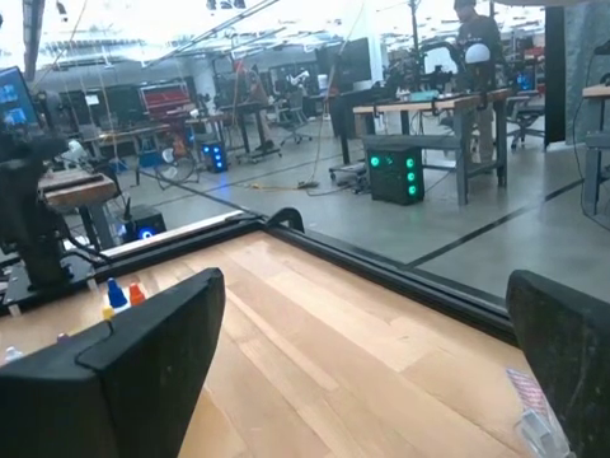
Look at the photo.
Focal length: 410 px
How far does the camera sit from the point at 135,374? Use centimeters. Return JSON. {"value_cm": 7}
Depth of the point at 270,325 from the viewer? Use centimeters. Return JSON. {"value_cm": 48}
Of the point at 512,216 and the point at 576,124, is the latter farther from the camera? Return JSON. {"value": true}
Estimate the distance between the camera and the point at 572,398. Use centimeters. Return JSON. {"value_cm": 8}
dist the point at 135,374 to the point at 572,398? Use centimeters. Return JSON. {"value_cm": 8}
